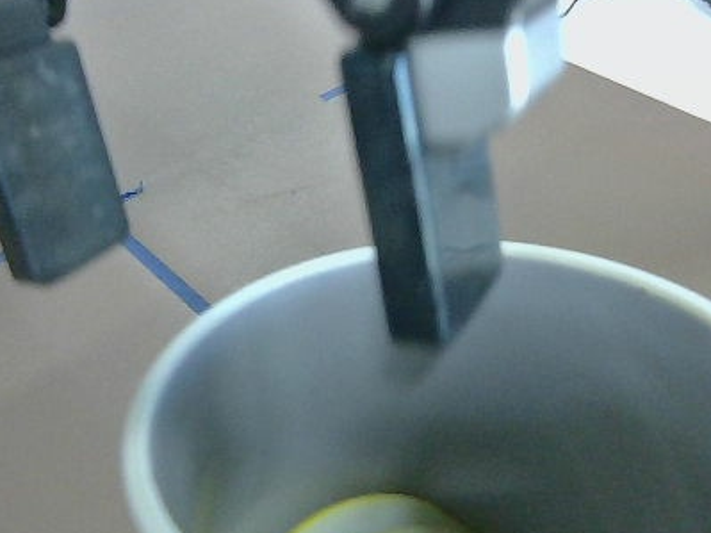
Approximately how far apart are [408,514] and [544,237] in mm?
383

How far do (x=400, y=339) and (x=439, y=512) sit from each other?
2.35 inches

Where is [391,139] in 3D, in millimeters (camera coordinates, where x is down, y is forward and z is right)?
(-20, 128, 6)

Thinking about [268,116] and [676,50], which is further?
[676,50]

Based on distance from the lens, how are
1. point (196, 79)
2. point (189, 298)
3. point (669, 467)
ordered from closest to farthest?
point (669, 467) → point (189, 298) → point (196, 79)

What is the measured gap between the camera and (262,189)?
58.1cm

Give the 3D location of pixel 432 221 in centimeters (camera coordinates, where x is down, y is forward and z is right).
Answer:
(-0.7, 13.3, 1.2)

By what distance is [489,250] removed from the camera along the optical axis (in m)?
0.15

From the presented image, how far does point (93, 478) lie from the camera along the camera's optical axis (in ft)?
1.36

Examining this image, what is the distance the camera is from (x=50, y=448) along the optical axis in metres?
0.42

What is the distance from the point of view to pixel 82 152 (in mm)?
177

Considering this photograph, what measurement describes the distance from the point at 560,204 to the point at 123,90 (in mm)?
369

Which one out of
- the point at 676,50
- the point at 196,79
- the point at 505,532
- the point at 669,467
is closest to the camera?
the point at 669,467

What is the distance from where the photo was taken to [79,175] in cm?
17.7

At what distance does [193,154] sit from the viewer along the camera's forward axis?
613 millimetres

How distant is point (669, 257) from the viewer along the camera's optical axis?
52.7 cm

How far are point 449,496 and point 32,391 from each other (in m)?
0.33

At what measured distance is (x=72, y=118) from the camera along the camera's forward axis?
0.17 m

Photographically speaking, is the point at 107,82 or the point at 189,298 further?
the point at 107,82

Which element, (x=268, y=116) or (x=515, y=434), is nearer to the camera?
(x=515, y=434)

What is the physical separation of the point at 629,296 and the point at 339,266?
5.6 cm

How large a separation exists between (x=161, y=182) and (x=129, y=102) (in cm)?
11.7

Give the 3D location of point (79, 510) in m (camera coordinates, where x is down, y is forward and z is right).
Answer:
(0.115, 0.401, -0.131)
